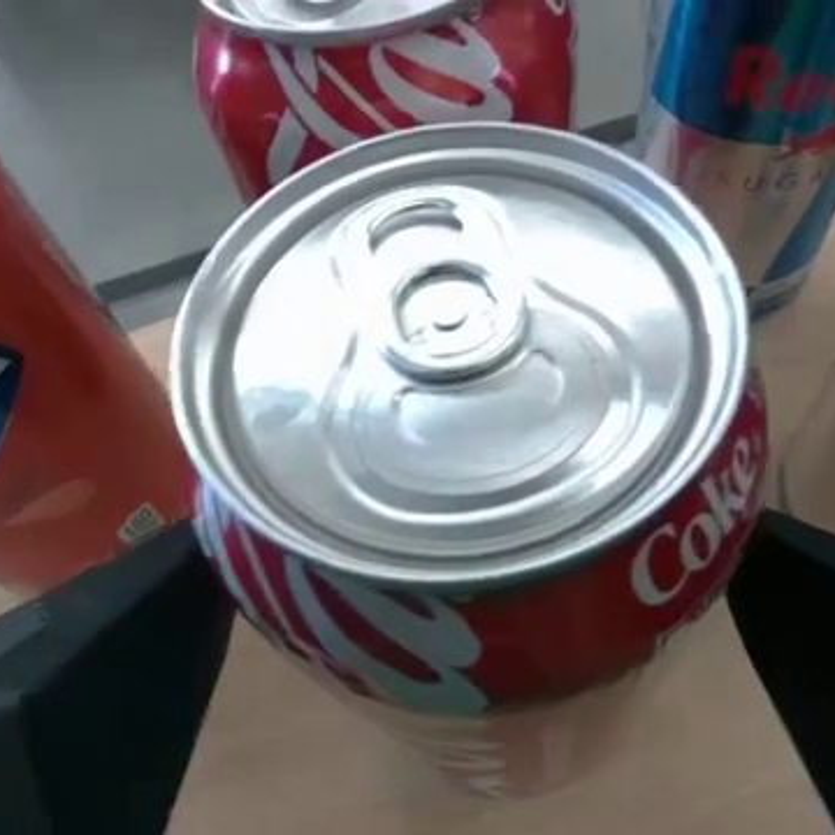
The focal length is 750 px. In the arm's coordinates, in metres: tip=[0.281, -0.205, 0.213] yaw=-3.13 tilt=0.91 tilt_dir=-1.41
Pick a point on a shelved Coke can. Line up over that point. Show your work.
Shelved Coke can: at (467, 465)
Going straight down, the gripper lands at: (504, 548)
Error right in the image ≈ 0.001 m
Error up in the image ≈ -0.010 m (measured in the arm's xy plane; from this camera angle, the point appears above the landing spot)
Image right, in the arm's axes = (cos(yaw), sin(yaw)) = (cos(-3.13), sin(-3.13)) = (-1.000, -0.012)
Image up, in the arm's axes = (-sin(yaw), cos(yaw)) = (0.012, -1.000)
Move = error right × image right + error up × image up = 0.001 × (-1.000, -0.012) + (-0.010) × (0.012, -1.000) = (-0.001, 0.010) m
New position = tip + move = (0.281, -0.205) + (-0.001, 0.010) = (0.280, -0.195) m
Length of the move = √((-0.001)² + 0.010²) = 0.010 m
Lined up before the move (within 0.02 m)? 0.010 < 0.02, so yes
